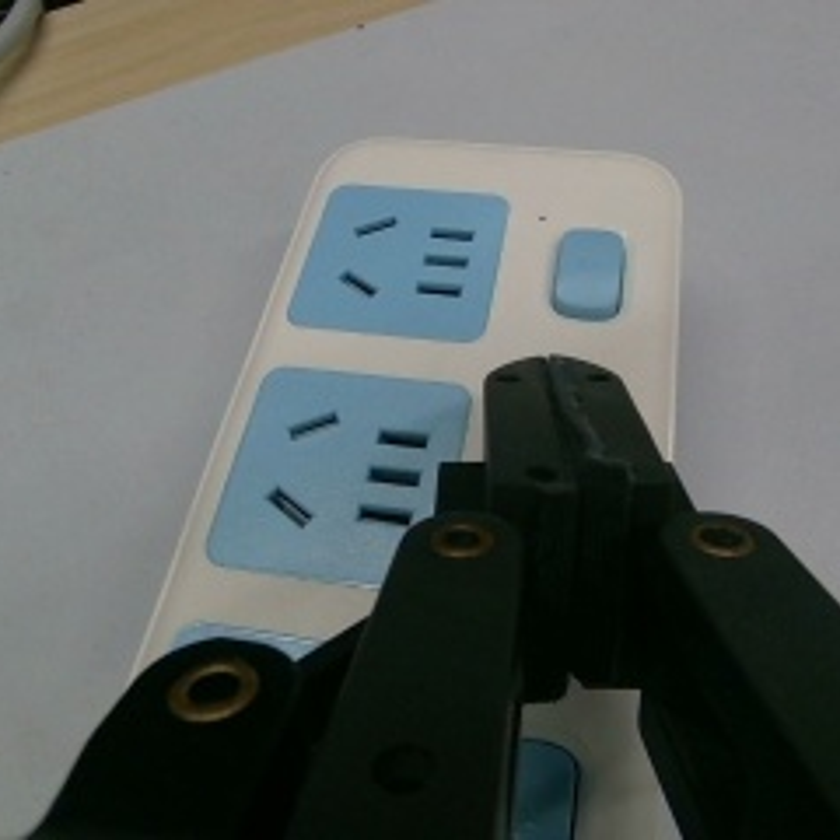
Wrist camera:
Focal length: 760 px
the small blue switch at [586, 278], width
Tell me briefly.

Around 1.2 cm across.

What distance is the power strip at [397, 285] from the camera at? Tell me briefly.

Close to 13.0 cm.

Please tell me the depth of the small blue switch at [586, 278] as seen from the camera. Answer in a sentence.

It's roughly 12.7 cm from the lens.

